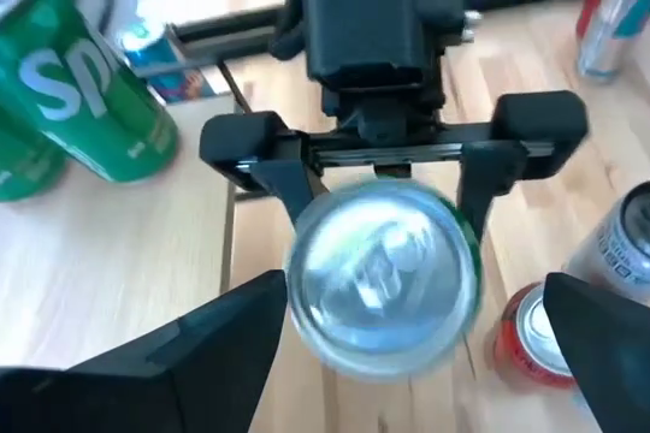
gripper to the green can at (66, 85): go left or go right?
left
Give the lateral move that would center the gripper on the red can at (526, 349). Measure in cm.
right 7.3
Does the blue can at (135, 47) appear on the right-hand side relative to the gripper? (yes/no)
no
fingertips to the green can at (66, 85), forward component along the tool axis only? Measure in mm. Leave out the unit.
113
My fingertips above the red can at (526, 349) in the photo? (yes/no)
yes
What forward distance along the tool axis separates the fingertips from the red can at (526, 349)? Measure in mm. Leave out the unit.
88
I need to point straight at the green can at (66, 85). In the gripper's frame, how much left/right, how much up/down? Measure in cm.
left 17.3, then up 5.3
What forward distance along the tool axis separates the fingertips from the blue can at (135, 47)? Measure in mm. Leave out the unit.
311
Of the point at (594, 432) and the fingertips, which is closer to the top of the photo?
the fingertips
